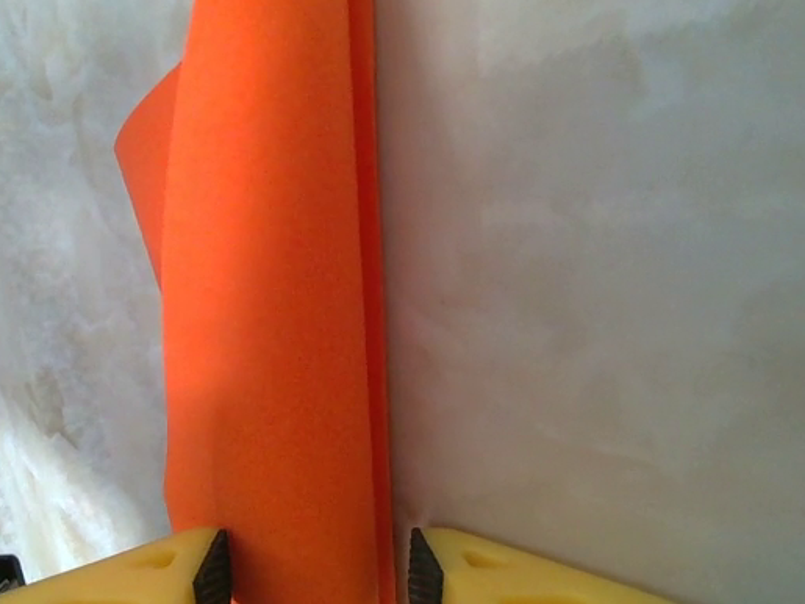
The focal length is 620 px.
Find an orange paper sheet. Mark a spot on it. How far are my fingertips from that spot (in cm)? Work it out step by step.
Where the fingertips would meet: at (321, 558), depth ≈ 9.3 cm
Orange paper sheet: at (249, 151), depth ≈ 6.9 cm
Ahead = object depth - fingertip depth = 6.9 - 9.3 = -2.4 cm
Right of the fingertips ≈ -0.8 cm
Down from the fingertips ≈ -5.5 cm
Straight-line distance = √(ahead² + right² + down²) = √((-2.4)² + (-0.8)² + (-5.5)²) = 6.1 cm
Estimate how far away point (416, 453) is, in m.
0.093
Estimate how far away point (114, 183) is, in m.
0.144
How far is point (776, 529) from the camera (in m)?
0.060
